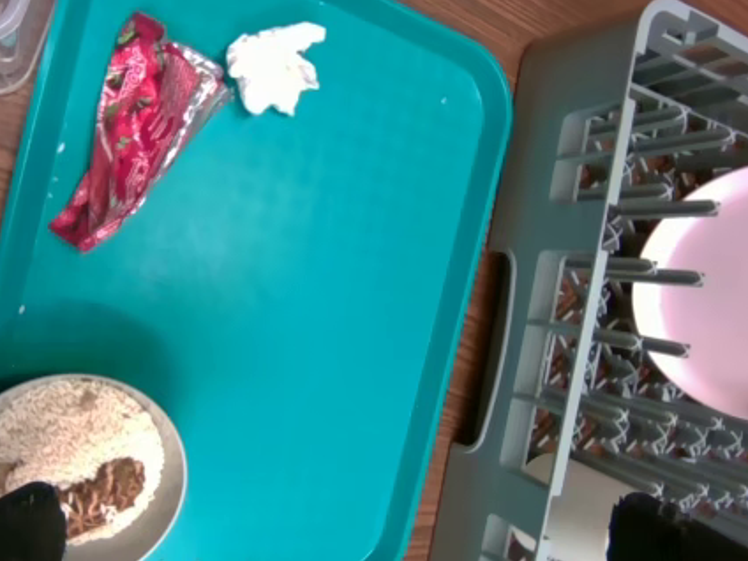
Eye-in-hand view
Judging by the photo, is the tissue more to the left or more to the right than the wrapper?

right

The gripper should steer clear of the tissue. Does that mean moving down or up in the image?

down

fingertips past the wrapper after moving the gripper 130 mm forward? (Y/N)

N

